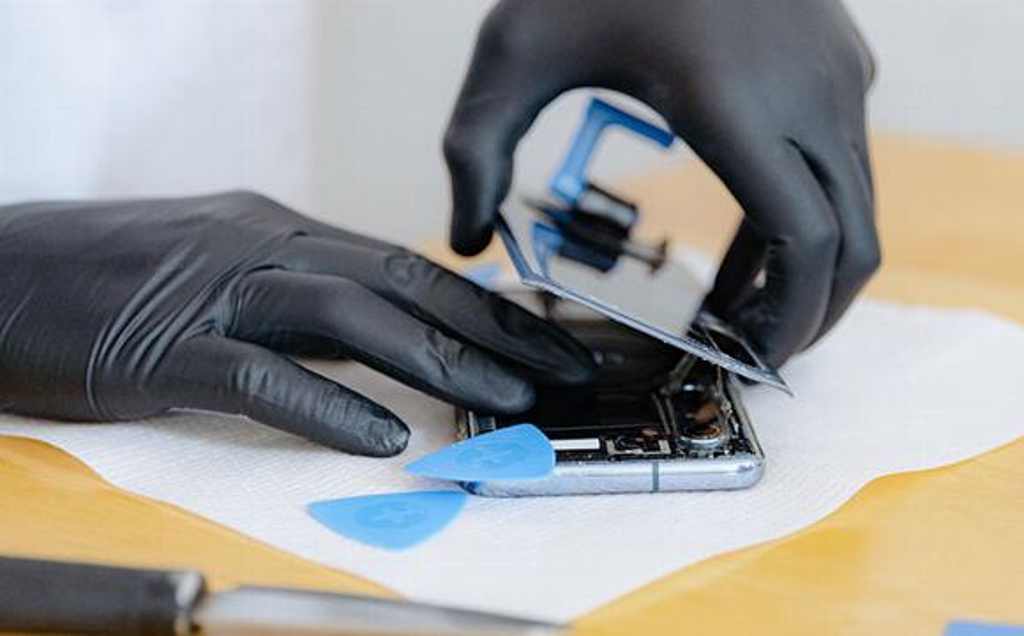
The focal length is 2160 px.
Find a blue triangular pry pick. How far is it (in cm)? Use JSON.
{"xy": [391, 516], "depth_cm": 49.9}
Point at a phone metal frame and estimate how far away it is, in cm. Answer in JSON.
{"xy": [632, 469], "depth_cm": 51.1}
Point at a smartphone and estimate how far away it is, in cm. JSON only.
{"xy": [632, 416], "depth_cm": 54.1}
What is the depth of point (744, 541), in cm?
49.5
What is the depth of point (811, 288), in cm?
57.1
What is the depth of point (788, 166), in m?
0.561
